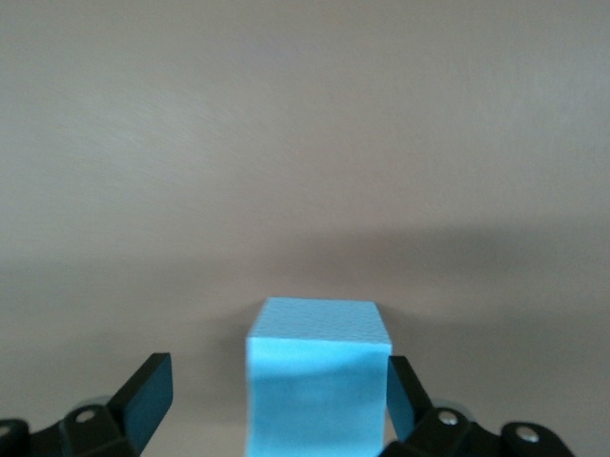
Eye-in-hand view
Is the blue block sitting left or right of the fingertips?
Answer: Right
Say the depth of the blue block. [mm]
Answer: 151 mm
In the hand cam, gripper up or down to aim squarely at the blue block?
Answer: Up
